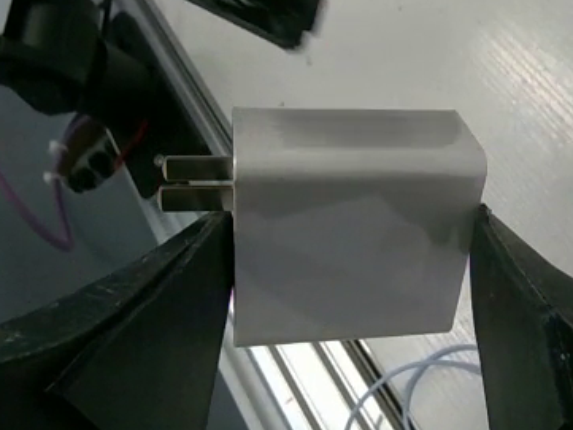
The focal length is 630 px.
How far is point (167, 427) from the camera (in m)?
0.098
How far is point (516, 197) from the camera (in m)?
0.392
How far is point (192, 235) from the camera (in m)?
0.125
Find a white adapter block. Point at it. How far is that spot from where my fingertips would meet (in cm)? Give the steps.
Where the fingertips would meet: at (350, 225), depth: about 14.9 cm
White adapter block: at (354, 202), depth: about 13.4 cm
Ahead = object depth - fingertip depth = 13.4 - 14.9 = -1.5 cm
Right of the fingertips: about 0.1 cm
Down from the fingertips: about -0.7 cm
Total distance = sqrt(ahead^2 + right^2 + down^2) = sqrt((-1.5)^2 + 0.1^2 + (-0.7)^2) = 1.7 cm
